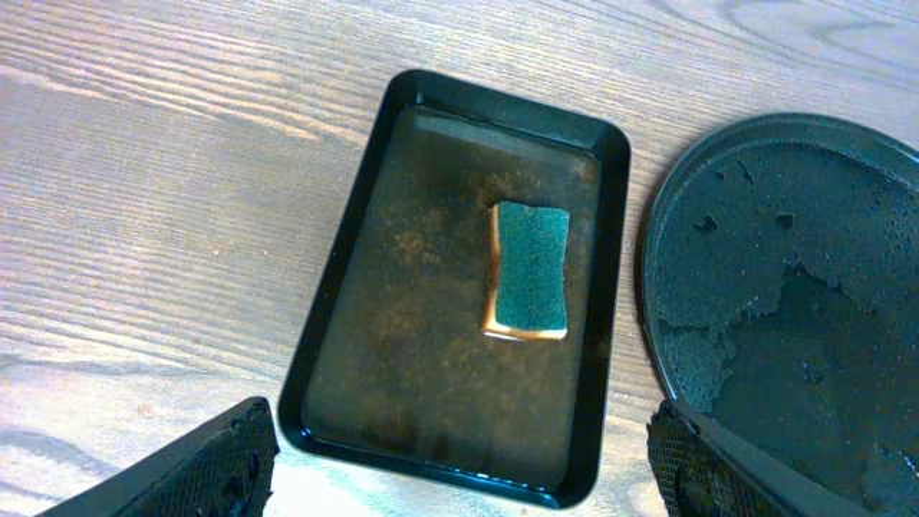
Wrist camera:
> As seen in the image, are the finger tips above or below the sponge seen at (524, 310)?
In the image, the finger tips are below the sponge seen at (524, 310).
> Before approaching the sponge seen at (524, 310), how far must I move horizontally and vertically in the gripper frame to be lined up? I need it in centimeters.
The in-plane displacement from the gripper axis to the sponge seen at (524, 310) amounts to 4.0 centimeters to the right and 9.2 centimeters down.
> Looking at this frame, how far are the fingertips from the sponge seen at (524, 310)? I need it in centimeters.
About 21.5 centimeters from the sponge seen at (524, 310).
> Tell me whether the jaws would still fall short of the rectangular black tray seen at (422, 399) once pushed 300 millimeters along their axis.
no
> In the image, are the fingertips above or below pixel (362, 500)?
In the image, the fingertips are above pixel (362, 500).
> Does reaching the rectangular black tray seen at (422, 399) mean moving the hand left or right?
It's left for the rectangular black tray seen at (422, 399).
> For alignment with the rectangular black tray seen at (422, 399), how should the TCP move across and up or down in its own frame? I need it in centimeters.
The alignment correction needed for the rectangular black tray seen at (422, 399) in the gripper's own frame is 2.6 centimeters to the left and 14.3 centimeters down.
